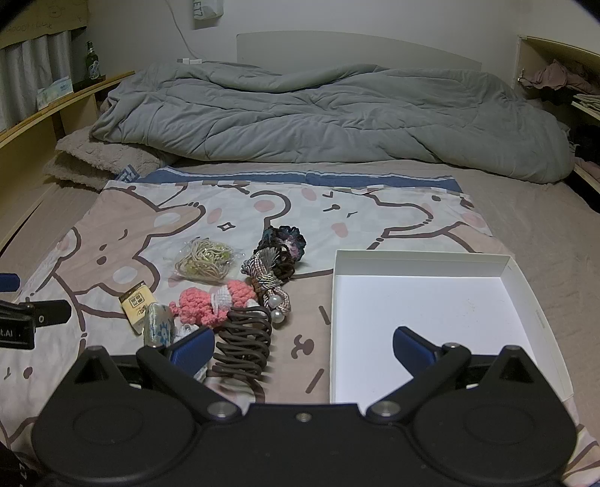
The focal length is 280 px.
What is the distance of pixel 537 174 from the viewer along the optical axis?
72.0 cm

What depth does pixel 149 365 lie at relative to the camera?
0.07 m

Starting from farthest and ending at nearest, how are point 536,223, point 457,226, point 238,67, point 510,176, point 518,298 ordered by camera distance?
point 238,67, point 510,176, point 536,223, point 457,226, point 518,298

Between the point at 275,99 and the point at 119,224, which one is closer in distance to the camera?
the point at 119,224

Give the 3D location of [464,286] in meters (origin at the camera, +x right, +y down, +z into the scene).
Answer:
(0.263, 0.043, 0.412)

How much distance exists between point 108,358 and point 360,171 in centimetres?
75.0

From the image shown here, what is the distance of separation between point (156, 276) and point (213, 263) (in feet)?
0.41

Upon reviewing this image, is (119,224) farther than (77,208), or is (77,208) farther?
(77,208)

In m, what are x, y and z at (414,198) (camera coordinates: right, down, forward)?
(0.247, -0.141, 0.595)

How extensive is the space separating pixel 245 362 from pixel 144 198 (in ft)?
1.73

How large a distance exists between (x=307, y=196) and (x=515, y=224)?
1.766 feet

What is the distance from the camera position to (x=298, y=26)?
904mm

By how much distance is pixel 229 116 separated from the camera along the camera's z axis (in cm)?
75.5

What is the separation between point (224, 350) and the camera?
306mm

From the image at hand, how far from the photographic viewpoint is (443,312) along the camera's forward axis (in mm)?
376

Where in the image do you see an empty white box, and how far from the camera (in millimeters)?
(431, 311), 380 millimeters

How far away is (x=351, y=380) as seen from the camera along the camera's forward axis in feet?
1.02

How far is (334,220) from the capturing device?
54.6 cm
